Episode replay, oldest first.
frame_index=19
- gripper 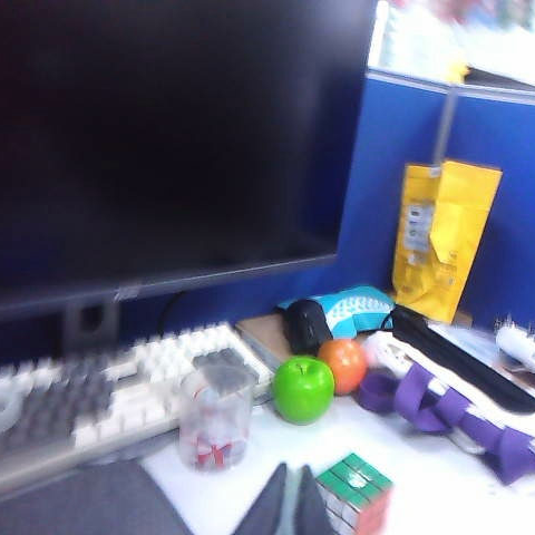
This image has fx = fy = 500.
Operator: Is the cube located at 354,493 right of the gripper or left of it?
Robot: For the cube located at 354,493, it's right.
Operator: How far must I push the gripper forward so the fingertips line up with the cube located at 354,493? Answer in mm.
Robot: Approx. 242 mm.
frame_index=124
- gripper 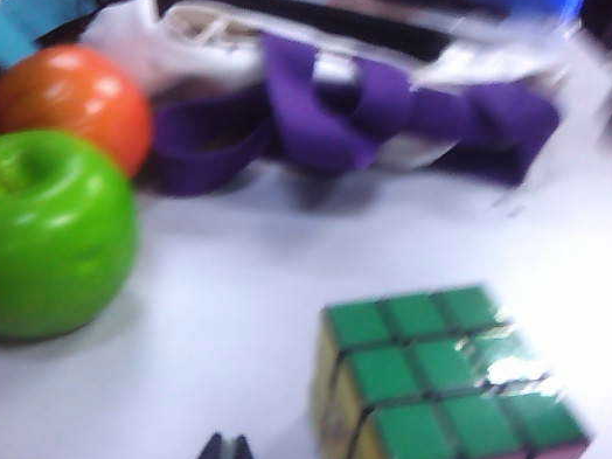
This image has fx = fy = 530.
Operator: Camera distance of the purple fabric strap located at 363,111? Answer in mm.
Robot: Its depth is about 288 mm.
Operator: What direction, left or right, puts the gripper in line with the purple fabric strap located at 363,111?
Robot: Right, no doubt.
